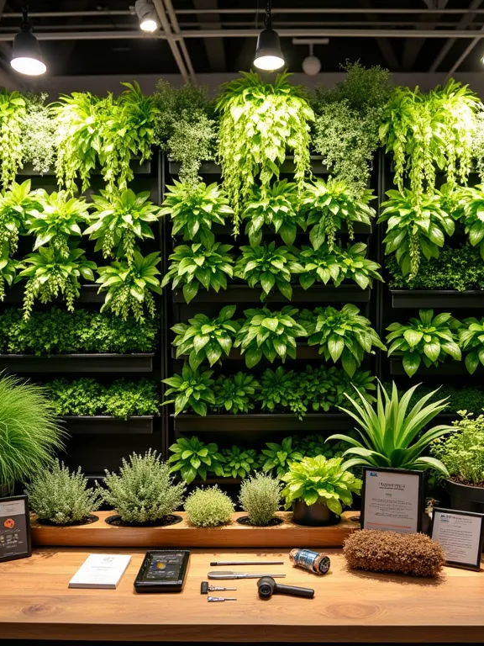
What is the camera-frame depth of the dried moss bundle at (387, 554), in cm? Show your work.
Opposite edges: (343, 547), (444, 557)
Physical span across the line of sight ~ 38.3 cm
Apparent span = sqrt((444 - 343)**2 + (557 - 547)**2) = 101 px
Focal length ~ 570 px
Distance = focal length * physical span / apparent span = 570 * 38.3 / 101 = 216.1 cm
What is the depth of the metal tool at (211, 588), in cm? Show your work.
Opposite edges: (200, 589), (236, 589)
Physical span across the line of sight ~ 13.1 cm
Apparent span = 236 - 200 = 36 px
Distance = focal length * physical span / apparent span = 570 * 13.1 / 36 = 207.4 cm
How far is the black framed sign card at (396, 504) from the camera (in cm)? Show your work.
Opposite edges: (392, 468), (392, 531)
Physical span across the line of sight ~ 25.7 cm
Apparent span = 531 - 468 = 63 px
Distance = focal length * physical span / apparent span = 570 * 25.7 / 63 = 232.5 cm
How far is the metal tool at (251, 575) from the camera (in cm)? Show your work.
Opposite edges: (207, 575), (285, 575)
Physical span across the line of sight ~ 29.5 cm
Apparent span = 285 - 207 = 78 px
Distance = focal length * physical span / apparent span = 570 * 29.5 / 78 = 215.6 cm
